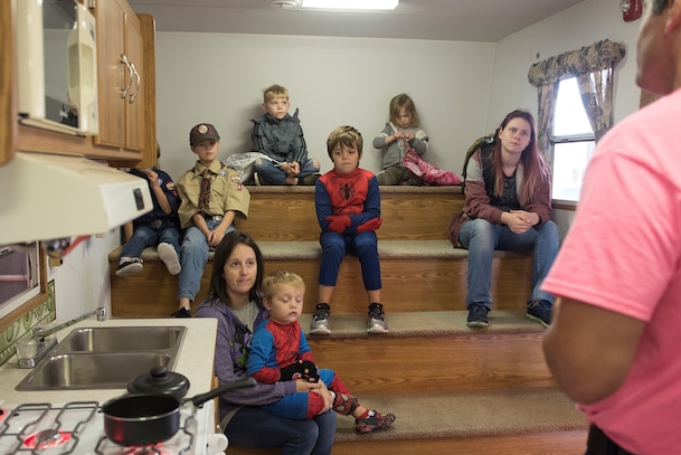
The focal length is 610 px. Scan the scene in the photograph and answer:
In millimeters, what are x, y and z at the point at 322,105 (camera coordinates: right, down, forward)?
(-136, -883, 4468)

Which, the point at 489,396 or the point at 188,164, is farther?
the point at 188,164

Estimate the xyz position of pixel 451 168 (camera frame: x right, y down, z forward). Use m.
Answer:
(0.82, -0.44, 4.67)

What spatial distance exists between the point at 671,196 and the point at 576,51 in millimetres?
2919

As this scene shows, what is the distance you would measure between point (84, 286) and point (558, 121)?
2783mm

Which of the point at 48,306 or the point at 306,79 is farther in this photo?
the point at 306,79

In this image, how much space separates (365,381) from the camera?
2.65 metres

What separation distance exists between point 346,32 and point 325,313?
2347 millimetres

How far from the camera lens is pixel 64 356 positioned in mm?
1588

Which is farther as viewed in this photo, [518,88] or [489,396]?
[518,88]

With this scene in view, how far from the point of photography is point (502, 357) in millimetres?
2769

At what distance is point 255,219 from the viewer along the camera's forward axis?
133 inches

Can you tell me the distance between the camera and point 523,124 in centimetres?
301

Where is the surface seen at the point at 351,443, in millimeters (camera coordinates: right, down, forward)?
(40, 793, 2204)

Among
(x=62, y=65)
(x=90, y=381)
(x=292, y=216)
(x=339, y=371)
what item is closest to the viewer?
(x=62, y=65)

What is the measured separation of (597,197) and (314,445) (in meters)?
1.62

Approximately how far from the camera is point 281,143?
4.04 m

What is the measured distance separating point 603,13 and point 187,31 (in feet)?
8.44

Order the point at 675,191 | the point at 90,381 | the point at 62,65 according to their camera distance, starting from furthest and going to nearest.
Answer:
the point at 90,381, the point at 62,65, the point at 675,191

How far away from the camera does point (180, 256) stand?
113 inches

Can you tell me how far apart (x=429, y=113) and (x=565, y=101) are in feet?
3.75

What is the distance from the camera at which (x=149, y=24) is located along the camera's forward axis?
1.96m

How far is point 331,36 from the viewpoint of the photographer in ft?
14.4
